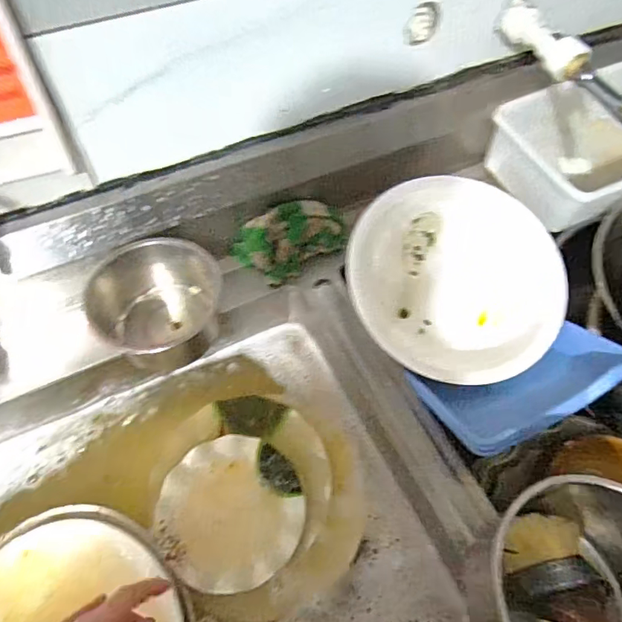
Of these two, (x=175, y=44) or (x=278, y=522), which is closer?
(x=175, y=44)

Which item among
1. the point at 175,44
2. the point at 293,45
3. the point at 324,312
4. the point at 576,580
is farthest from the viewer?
the point at 324,312

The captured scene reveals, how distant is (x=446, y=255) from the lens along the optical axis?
62.1 cm

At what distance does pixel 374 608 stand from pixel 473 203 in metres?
0.480

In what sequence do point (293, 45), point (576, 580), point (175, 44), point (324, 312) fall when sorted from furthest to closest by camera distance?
point (324, 312), point (293, 45), point (175, 44), point (576, 580)

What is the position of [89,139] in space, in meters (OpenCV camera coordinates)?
(-0.212, -0.164, 0.455)

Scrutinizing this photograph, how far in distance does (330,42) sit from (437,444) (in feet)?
1.474

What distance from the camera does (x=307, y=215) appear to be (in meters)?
0.590

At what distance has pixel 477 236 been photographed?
2.016 feet

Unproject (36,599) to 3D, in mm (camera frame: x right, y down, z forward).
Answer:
(-276, 291, 480)

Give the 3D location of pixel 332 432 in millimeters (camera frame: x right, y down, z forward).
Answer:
(26, 148, 581)

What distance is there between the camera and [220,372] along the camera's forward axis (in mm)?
621

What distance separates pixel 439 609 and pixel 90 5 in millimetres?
631

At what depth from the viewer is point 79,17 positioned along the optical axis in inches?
14.91

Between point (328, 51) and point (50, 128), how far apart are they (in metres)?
0.304

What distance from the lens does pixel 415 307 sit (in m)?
0.602

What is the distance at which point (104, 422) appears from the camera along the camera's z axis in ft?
1.911

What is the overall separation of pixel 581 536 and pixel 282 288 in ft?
1.282

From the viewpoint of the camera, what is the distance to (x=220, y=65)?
0.482 metres

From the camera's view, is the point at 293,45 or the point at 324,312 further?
the point at 324,312

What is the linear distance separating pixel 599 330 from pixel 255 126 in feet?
1.603

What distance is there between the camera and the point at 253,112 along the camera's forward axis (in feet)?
1.748

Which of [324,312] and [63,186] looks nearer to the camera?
[63,186]
